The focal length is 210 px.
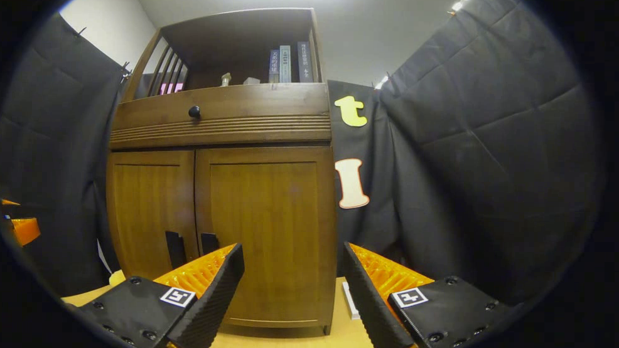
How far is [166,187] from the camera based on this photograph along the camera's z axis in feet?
1.103

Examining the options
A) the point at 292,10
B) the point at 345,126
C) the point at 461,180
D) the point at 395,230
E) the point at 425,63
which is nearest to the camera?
the point at 292,10

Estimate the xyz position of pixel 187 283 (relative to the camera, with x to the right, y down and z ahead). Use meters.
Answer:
(-0.065, 0.070, 0.080)

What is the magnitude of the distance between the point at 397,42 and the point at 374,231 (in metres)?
1.398

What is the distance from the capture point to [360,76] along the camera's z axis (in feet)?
4.455

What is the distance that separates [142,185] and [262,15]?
2.246 ft

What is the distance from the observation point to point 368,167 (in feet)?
3.833

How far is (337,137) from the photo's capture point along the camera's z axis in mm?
1194

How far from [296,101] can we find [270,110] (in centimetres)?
5.7

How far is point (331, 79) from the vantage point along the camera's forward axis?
1405mm

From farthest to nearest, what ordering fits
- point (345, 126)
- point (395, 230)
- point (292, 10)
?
point (345, 126) → point (395, 230) → point (292, 10)

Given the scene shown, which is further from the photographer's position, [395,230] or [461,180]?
[395,230]

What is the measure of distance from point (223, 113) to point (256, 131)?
8.8 centimetres

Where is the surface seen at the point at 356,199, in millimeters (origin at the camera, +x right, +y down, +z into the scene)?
(270, 164, 1118)

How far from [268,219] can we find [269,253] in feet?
0.263

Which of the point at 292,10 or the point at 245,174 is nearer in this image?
the point at 245,174

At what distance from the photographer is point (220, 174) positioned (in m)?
0.355

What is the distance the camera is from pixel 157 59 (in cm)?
45.1

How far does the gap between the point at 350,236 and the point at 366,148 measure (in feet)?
1.964

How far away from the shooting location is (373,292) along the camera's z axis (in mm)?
82

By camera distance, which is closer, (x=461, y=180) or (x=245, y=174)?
(x=245, y=174)

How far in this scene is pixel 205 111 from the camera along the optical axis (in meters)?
0.359

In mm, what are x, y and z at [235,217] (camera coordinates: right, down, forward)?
(-138, 96, 353)
